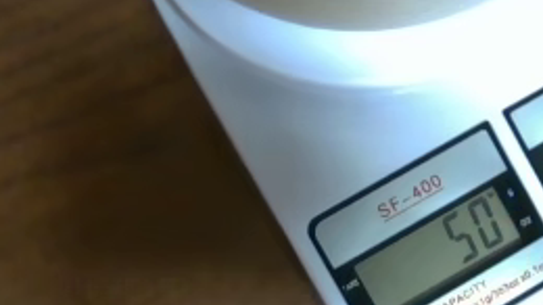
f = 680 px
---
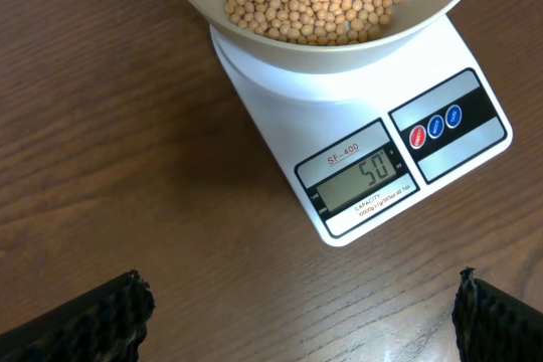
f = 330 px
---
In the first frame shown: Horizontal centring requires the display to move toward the left.
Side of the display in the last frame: right.
